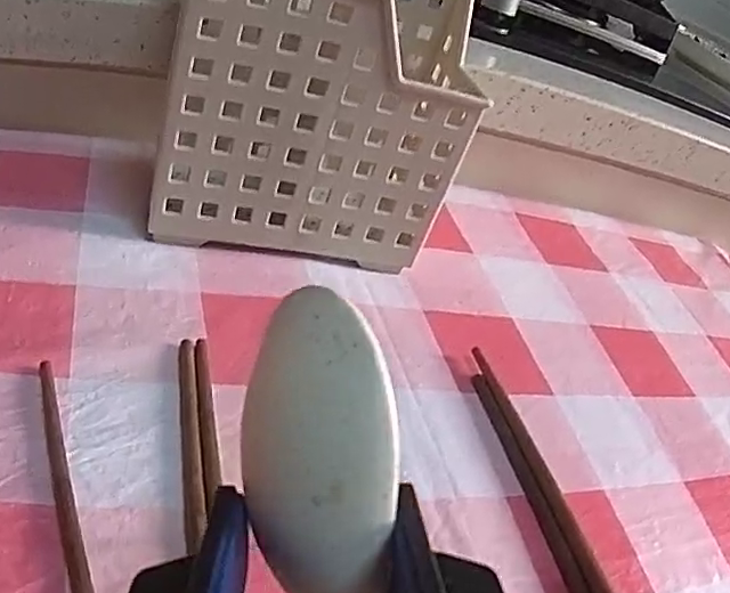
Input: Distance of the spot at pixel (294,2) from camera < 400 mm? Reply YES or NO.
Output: YES
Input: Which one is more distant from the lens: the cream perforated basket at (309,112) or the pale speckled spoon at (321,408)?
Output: cream perforated basket
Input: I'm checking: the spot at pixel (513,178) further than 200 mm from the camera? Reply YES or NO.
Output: YES
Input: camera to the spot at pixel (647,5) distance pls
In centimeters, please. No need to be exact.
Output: 68
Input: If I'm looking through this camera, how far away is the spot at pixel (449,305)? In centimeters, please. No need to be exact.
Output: 37
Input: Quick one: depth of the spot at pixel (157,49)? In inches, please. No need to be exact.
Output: 14
